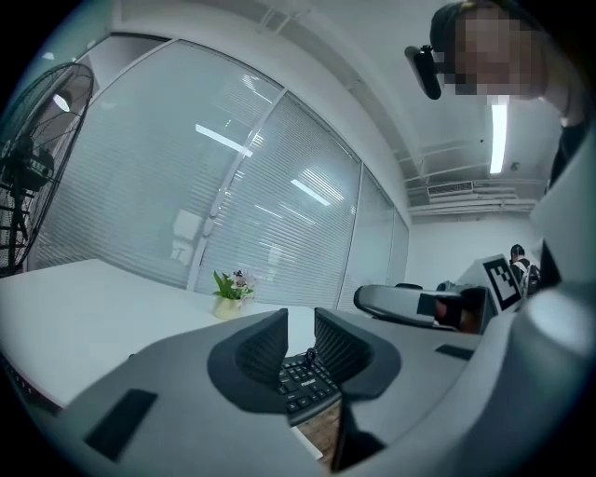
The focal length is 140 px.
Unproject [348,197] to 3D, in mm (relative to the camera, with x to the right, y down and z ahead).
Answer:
(476, -407, 1268)

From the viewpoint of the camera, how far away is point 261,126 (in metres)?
0.749

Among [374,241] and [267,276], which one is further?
[374,241]

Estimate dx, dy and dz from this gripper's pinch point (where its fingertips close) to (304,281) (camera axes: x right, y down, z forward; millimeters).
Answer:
(30, 233, 828)

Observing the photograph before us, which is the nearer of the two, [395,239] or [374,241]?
[374,241]

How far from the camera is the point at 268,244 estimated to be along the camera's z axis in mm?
793

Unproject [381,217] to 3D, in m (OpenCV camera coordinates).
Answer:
(1.105, -0.299, 1.719)

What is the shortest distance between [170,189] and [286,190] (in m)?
0.633

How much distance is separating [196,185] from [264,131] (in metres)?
0.557

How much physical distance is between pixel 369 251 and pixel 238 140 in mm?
1555

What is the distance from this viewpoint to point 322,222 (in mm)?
1050

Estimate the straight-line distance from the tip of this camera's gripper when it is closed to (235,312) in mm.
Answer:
442

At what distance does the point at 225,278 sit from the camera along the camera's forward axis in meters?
0.448

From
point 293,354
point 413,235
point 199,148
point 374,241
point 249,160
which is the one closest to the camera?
point 293,354

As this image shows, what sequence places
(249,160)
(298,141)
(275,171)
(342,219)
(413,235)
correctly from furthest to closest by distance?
(413,235) → (342,219) → (298,141) → (275,171) → (249,160)

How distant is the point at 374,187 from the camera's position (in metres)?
1.642

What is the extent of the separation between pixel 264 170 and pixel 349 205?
2.789ft

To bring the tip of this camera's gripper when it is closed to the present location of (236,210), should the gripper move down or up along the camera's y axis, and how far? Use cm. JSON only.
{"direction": "up", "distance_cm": 20.7}

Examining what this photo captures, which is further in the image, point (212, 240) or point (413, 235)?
point (413, 235)

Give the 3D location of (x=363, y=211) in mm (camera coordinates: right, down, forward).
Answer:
(701, -312, 1427)

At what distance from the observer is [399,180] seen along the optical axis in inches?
90.36

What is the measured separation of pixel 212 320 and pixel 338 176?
132.8 centimetres

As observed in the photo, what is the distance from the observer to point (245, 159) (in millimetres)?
708

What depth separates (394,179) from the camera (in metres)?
2.100

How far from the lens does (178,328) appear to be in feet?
0.882

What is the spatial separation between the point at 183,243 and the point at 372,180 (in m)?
2.002

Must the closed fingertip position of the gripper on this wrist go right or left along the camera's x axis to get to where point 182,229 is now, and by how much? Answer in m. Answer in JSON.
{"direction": "left", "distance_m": 0.533}
